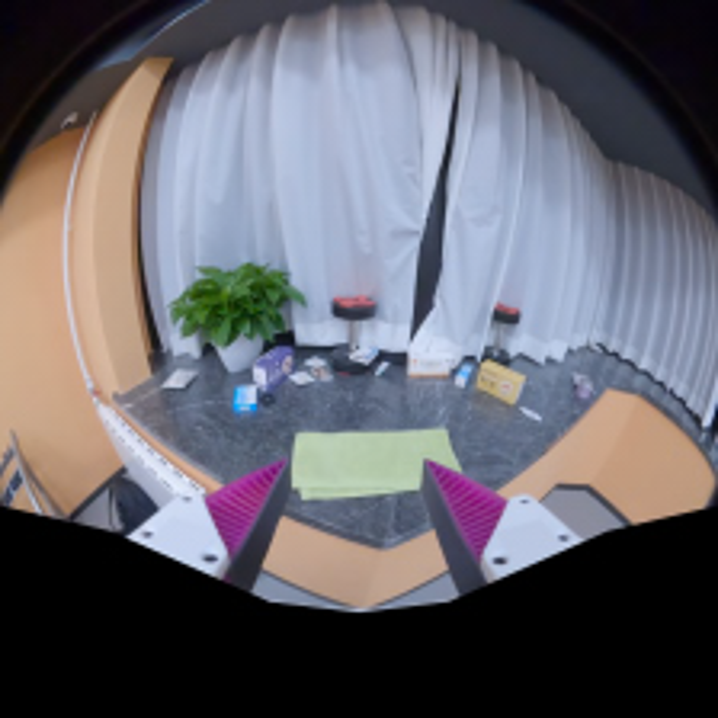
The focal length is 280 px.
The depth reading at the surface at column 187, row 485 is 626 mm.
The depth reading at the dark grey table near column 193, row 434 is 676 mm.
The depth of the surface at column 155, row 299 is 961 mm.
